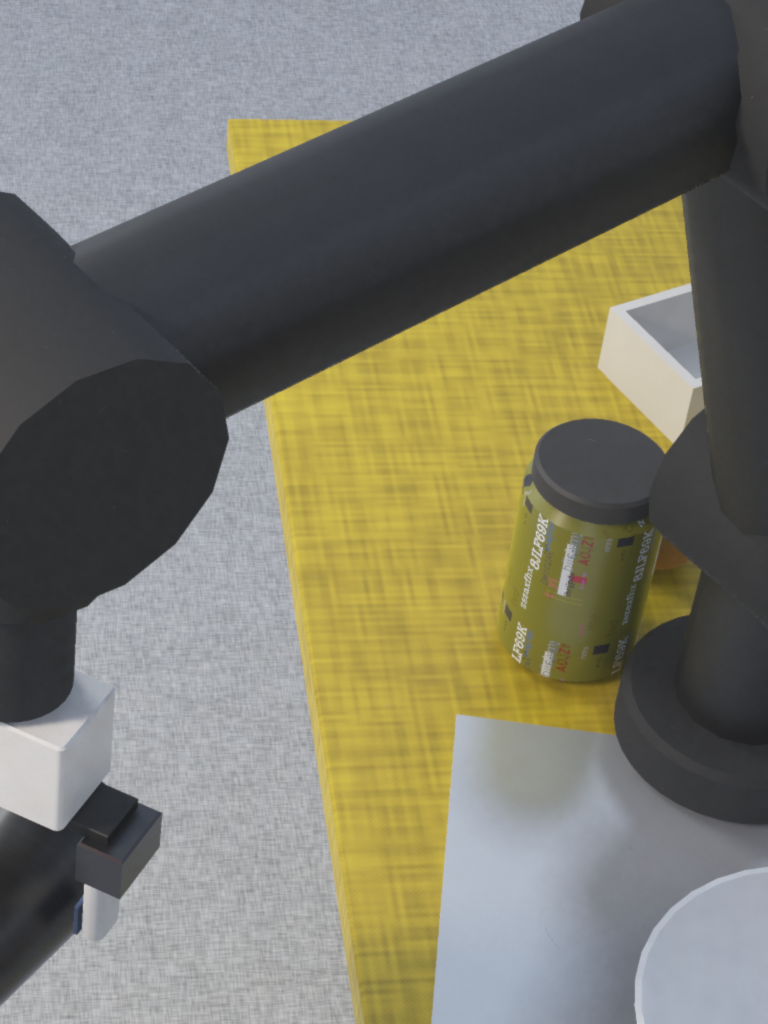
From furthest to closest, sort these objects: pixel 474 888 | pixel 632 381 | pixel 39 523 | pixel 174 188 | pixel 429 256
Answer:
1. pixel 174 188
2. pixel 632 381
3. pixel 474 888
4. pixel 429 256
5. pixel 39 523

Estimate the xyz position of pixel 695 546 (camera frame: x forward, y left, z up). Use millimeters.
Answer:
(1214, -155, -17)

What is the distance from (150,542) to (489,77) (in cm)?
21.4

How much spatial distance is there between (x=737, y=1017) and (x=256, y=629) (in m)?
1.402

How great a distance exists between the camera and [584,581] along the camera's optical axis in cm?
129.0

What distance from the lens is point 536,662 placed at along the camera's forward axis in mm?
1338

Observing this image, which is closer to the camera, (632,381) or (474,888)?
(474,888)

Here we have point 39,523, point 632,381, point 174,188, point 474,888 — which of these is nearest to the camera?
point 39,523

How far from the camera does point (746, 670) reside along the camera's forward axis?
1241mm

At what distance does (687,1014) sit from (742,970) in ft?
0.132

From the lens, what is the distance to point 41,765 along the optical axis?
89.8cm

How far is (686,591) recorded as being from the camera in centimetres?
141.4

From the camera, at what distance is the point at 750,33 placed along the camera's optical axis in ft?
2.990

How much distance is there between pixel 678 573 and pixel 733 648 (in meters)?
0.190

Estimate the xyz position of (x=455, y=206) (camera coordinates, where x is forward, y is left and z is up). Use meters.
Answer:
(0.859, -0.025, 0.108)

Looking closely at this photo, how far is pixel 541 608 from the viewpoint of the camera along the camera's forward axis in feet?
4.308

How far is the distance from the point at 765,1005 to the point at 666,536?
0.238 meters

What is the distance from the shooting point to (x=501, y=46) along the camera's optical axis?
11.375ft

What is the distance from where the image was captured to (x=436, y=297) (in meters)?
0.871

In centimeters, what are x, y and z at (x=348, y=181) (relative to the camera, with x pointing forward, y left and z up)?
(84.6, 1.2, 11.5)

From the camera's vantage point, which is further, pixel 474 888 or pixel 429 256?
pixel 474 888

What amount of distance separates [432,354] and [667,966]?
1.716ft
